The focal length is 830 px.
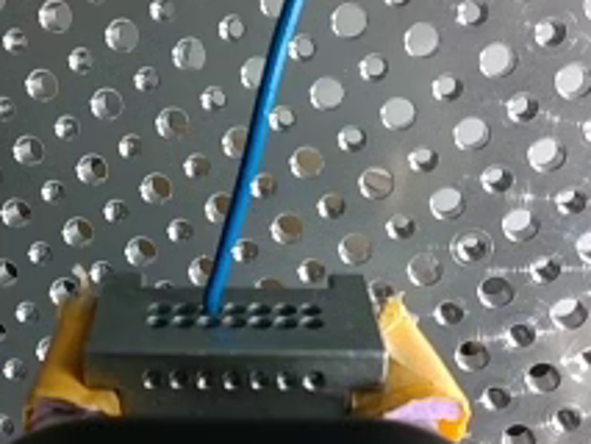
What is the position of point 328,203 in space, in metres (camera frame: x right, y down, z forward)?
(0.009, -0.005, 0.240)

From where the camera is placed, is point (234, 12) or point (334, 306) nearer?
point (334, 306)

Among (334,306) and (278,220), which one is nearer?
(334,306)

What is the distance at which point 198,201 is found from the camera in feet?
0.790

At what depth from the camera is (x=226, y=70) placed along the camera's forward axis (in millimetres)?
231

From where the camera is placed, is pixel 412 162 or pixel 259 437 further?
pixel 412 162

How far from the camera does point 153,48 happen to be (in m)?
0.231

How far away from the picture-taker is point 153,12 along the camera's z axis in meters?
0.228

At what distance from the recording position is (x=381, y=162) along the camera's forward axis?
0.767 feet

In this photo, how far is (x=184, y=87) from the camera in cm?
23.3

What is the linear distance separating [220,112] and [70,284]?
0.237 feet

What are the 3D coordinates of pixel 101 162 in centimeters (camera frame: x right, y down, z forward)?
(-5.7, -1.8, 24.1)

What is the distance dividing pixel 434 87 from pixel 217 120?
0.060m

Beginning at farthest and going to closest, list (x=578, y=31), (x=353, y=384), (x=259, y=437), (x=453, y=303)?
(x=453, y=303) > (x=578, y=31) > (x=353, y=384) > (x=259, y=437)

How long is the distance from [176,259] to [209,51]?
62 mm

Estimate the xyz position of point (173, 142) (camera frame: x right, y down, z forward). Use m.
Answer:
(-0.035, -0.023, 0.237)

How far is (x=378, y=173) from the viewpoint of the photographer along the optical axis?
23.5 centimetres

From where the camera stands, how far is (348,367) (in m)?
0.114

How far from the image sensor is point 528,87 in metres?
0.226

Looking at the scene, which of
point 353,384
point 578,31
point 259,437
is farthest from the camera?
point 578,31

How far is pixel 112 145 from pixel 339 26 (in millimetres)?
73

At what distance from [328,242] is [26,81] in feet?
0.325
